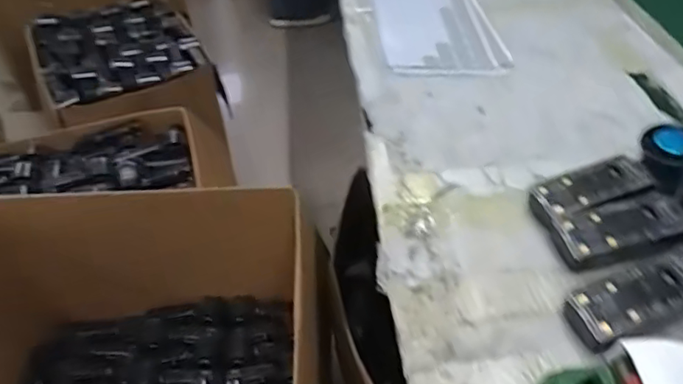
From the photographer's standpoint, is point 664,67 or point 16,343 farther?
point 16,343

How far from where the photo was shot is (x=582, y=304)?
0.422 metres

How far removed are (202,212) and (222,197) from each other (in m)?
0.058

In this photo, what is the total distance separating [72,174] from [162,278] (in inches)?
15.95

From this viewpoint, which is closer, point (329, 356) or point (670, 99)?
point (670, 99)

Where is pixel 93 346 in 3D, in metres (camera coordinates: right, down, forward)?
(-0.512, 0.317, 1.210)

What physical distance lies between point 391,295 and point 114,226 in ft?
2.405

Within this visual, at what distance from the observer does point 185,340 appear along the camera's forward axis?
1141 millimetres

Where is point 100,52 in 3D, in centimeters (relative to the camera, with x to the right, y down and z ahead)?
(-67.9, -39.4, 160.9)

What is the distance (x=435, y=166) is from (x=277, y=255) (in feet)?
2.017

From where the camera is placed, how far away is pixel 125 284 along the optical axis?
1163 mm

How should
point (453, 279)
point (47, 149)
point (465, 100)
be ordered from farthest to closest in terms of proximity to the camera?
point (47, 149) > point (465, 100) > point (453, 279)

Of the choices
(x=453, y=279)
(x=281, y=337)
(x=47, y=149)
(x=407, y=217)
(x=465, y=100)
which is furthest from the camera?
(x=47, y=149)

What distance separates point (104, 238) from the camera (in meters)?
1.077

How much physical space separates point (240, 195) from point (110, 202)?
0.224 metres

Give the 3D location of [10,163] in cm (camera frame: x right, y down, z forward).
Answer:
(-77.9, -6.9, 136.1)

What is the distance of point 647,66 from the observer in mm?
673

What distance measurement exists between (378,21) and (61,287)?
827mm

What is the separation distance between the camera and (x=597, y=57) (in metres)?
0.689

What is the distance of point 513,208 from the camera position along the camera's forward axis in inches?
21.02

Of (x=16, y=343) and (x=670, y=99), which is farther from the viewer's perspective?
(x=16, y=343)

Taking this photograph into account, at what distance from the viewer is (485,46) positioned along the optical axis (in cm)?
69.7

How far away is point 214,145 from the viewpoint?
1670 millimetres
